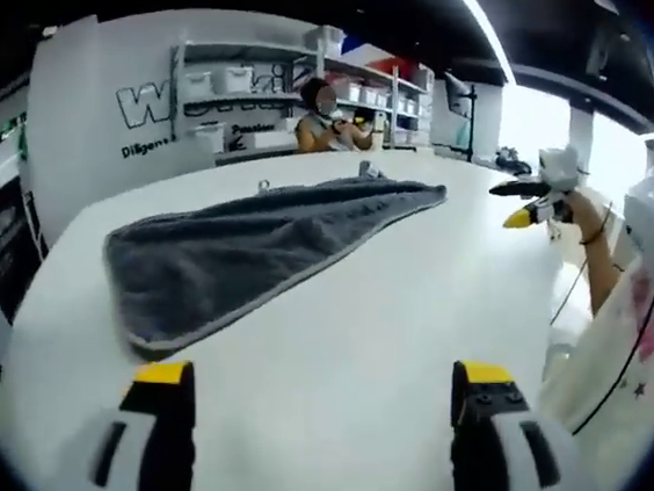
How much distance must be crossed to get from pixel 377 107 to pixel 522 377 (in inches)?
154.01

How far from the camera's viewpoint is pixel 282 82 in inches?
101.71

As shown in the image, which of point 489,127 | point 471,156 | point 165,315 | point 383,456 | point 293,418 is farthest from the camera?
point 489,127

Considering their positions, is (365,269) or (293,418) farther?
(365,269)

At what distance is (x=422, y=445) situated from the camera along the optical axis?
106 millimetres

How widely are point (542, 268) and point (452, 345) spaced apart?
28.2 centimetres

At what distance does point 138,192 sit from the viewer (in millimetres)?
686

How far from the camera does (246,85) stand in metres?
1.83

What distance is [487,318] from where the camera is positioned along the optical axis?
0.678ft

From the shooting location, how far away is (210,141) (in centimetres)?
196.0

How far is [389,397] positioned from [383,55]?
515.6 cm

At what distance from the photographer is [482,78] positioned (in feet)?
13.10

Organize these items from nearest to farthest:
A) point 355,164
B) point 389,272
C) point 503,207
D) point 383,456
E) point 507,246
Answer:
point 383,456 < point 389,272 < point 507,246 < point 503,207 < point 355,164

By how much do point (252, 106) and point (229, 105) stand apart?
28.1 centimetres

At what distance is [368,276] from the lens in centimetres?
27.6

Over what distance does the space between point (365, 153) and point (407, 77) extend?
432.1cm

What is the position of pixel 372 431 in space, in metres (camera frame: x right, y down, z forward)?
(0.028, 0.117, 0.119)

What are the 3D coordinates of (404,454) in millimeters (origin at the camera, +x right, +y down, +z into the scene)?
(46, 127, 102)

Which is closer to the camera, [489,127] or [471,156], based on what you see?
[471,156]

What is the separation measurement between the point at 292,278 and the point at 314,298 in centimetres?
3.7

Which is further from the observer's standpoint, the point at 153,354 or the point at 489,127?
the point at 489,127

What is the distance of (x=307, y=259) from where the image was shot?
0.941ft

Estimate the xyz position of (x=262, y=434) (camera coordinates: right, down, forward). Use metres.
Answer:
(-0.041, 0.117, 0.115)
